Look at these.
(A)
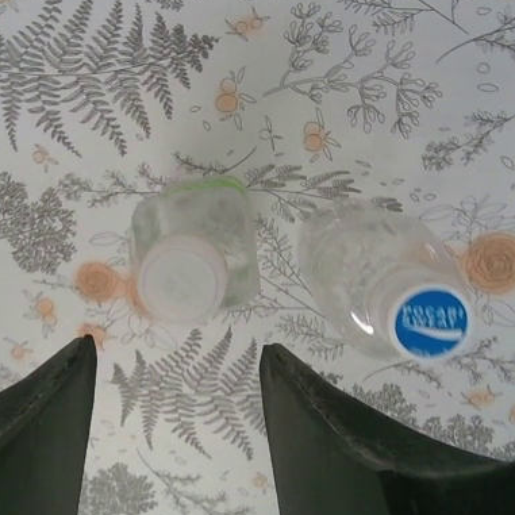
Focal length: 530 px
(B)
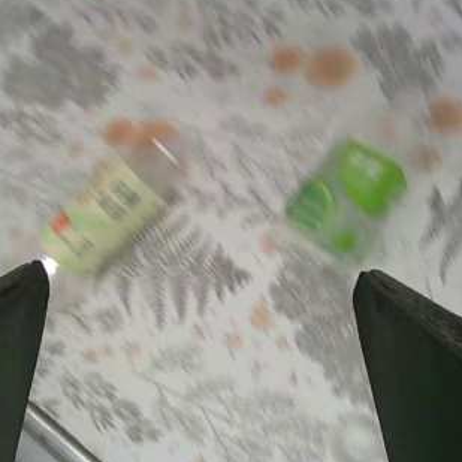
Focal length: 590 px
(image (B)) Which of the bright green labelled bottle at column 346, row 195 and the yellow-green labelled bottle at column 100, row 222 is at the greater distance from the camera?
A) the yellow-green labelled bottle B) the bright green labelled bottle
A) the yellow-green labelled bottle
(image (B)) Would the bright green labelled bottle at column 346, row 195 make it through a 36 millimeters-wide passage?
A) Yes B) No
B) No
